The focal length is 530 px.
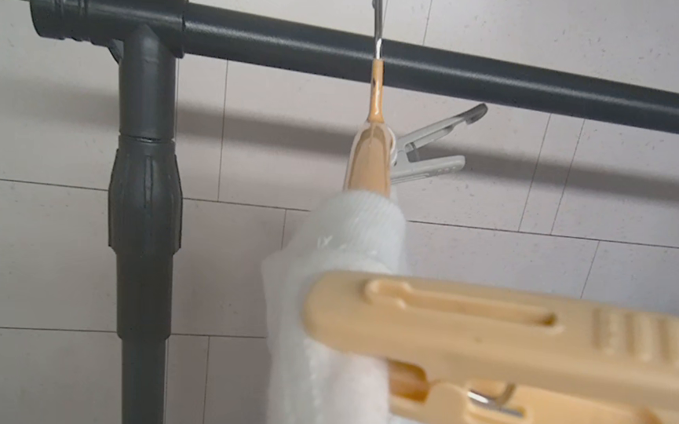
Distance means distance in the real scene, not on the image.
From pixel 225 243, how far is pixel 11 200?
173 millimetres

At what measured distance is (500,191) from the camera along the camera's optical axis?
522mm

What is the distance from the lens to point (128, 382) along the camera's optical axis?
24.7 centimetres

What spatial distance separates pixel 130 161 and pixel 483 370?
0.651 ft

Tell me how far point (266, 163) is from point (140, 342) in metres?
0.243

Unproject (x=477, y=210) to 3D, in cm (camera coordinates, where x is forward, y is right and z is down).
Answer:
(52.0, 13.2, 0.3)

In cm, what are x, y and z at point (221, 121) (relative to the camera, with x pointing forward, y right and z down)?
(44.6, -9.9, -6.7)

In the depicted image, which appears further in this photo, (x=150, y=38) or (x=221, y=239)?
(x=221, y=239)

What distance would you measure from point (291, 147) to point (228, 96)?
65mm

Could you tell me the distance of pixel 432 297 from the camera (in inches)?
3.00

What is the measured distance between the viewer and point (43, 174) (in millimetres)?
423

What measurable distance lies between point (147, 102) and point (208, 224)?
24.4 centimetres

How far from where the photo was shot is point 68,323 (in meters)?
0.452

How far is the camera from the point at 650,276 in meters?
0.590

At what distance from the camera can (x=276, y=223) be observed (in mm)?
475

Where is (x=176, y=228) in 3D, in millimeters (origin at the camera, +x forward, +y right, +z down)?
(242, -76, 8)

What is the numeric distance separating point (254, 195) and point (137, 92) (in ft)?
0.797

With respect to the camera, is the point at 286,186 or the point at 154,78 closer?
the point at 154,78

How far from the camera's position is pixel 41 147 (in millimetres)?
418

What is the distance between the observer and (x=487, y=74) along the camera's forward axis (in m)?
0.261

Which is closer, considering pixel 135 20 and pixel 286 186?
pixel 135 20
